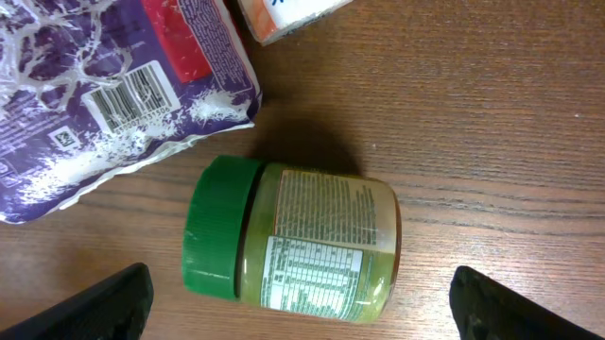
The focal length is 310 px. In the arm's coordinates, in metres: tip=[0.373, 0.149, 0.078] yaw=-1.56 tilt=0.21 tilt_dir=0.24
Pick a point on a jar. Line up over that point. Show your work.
Jar: at (293, 244)
Spot straight below the gripper: (302, 249)
Gap right in the image ~ -0.004 m
Gap up in the image ~ 0.002 m
Image right, in the arm's axes = (cos(yaw), sin(yaw)) = (cos(-1.56), sin(-1.56)) = (0.011, -1.000)
Image up, in the arm's axes = (-sin(yaw), cos(yaw)) = (1.000, 0.011)
Move = gap right * image right + gap up * image up = -0.004 * (0.011, -1.000) + 0.002 * (1.000, 0.011) = (0.002, 0.004) m
Target = tip + move = (0.373, 0.149) + (0.002, 0.004) = (0.375, 0.153) m
Length of the move = sqrt(0.002**2 + 0.004**2) = 0.004 m
Lined up to begin with (within 0.02 m)? 0.004 < 0.02, so yes
